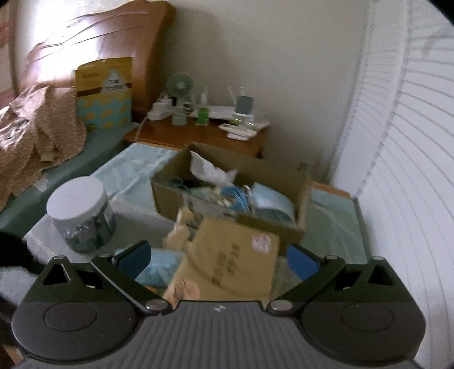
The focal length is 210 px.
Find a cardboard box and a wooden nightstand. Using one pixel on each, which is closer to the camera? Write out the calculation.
Cardboard box: at (229, 263), depth: about 20.3 cm
Wooden nightstand: at (159, 133), depth: about 72.2 cm
Compare the depths: 20.3 < 72.2
Closer to the camera: cardboard box
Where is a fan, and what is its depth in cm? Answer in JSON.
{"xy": [180, 83], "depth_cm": 71.5}
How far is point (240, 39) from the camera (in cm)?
72.7
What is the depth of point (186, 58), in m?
0.839
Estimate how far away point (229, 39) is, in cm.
73.8
